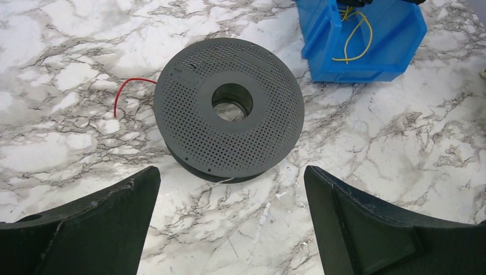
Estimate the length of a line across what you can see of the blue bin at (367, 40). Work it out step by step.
Real size ≈ 17.5 cm
Opposite edges: (304, 41), (421, 41)
Size in pixels = 421 - 304 = 117 px
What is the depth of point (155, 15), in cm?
42.0
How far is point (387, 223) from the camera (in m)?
0.067
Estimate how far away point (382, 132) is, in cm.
43.3
